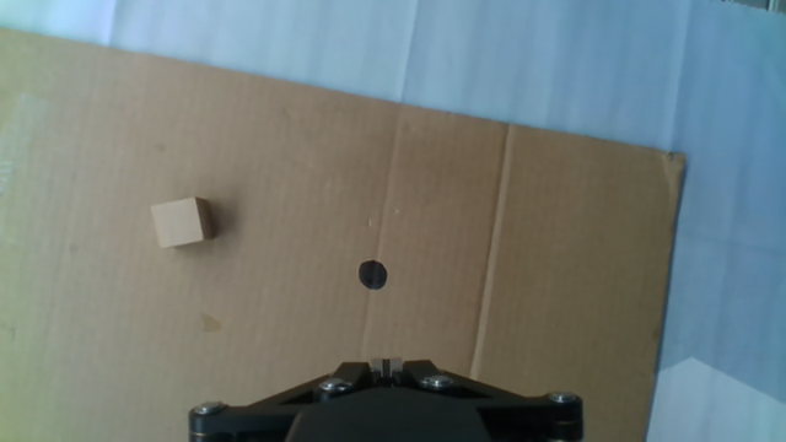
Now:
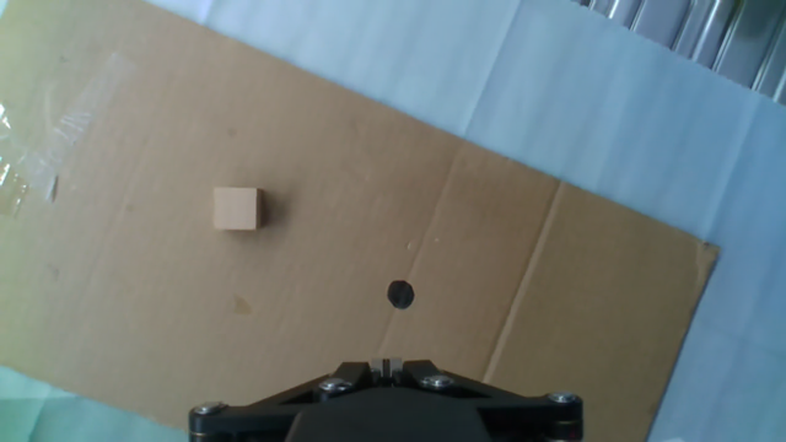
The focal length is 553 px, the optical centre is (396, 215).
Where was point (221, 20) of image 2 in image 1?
[126, 37]
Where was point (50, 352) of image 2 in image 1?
[24, 414]
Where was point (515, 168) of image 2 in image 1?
[459, 121]
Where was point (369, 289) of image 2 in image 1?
[338, 276]
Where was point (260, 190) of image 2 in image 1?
[201, 199]
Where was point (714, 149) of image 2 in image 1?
[656, 58]
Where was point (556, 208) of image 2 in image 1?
[511, 152]
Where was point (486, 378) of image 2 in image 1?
[479, 342]
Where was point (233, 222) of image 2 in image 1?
[179, 237]
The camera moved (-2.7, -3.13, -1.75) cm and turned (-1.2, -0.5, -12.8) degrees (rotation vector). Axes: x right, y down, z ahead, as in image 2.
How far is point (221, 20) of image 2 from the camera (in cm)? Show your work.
In image 1: (126, 37)
Lens distortion: small
With the camera's turn undone = (126, 37) rotated by (1.2, 0.5, 12.8) degrees = (177, -30)
Parallax in y = -30 - 20 = -50 px
Pixels from centre = -30 - 215 = -245 px
Depth = (focal length * move down - pixels from centre * move ahead) / parallax = (553 * (-3.13) - (-245) * (-1.75)) / (-50) = (-1730.89 - 428.75) / (-50) = -2159.64 / (-50) = 43.2 cm
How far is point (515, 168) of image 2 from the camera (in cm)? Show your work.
In image 1: (459, 121)
Lens distortion: small
With the camera's turn undone = (459, 121) rotated by (1.2, 0.5, 12.8) degrees = (485, 126)
Parallax in y = 126 - 168 = -42 px
Pixels from centre = 126 - 215 = -89 px
Depth = (focal length * move down - pixels from centre * move ahead) / parallax = (553 * (-3.13) - (-89) * (-1.75)) / (-42) = (-1730.89 - 155.75) / (-42) = -1886.64 / (-42) = 44.9 cm
